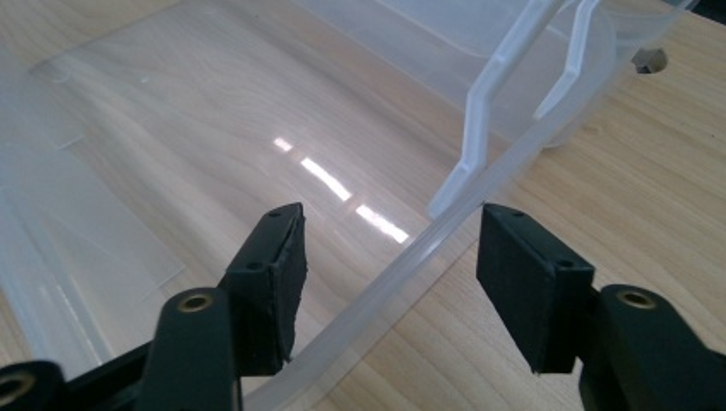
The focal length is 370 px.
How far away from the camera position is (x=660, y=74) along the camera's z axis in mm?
269

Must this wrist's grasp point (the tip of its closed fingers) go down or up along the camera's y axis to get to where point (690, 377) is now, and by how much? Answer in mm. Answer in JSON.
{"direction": "down", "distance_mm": 17}

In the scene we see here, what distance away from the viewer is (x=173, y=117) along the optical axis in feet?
0.797

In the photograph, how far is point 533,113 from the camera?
0.841 ft

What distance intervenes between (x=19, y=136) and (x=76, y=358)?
0.521ft

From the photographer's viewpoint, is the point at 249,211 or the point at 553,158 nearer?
the point at 249,211

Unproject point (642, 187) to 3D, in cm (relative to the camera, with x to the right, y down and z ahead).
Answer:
(16.5, -1.0, 21.7)

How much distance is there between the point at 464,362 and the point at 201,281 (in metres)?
0.132

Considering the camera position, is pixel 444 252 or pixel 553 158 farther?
pixel 553 158

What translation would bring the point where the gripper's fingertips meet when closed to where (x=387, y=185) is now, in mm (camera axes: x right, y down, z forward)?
(6, -18, 102)

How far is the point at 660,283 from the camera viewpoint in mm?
187

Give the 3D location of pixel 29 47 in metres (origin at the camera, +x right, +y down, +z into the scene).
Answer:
(-0.251, -0.120, 0.280)

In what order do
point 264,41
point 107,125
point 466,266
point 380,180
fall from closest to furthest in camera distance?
point 466,266 < point 380,180 < point 107,125 < point 264,41

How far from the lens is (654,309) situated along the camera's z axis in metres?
0.063

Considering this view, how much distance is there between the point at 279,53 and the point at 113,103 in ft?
0.388

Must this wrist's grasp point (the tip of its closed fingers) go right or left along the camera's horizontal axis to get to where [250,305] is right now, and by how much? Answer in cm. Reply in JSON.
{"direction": "left", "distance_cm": 3.0}

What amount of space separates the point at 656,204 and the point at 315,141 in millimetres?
202

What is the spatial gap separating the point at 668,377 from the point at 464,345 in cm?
12.7

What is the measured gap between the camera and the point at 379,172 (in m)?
0.220

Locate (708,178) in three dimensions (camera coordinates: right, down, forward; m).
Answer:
(0.206, -0.016, 0.221)

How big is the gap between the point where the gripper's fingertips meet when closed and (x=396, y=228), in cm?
9.0

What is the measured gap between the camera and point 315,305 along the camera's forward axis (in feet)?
0.588

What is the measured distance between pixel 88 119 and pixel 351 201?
0.186 m

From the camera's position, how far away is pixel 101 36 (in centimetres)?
28.8

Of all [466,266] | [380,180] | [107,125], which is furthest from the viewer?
[107,125]

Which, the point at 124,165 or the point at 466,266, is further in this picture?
the point at 124,165

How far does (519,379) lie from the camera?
0.164m
